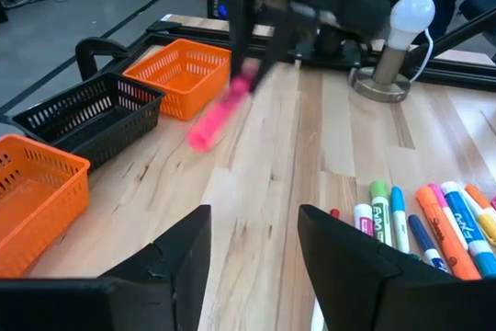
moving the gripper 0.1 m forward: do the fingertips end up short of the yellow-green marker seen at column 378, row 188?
yep

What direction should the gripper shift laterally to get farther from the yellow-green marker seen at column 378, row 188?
left

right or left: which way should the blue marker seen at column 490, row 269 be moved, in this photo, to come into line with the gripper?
left

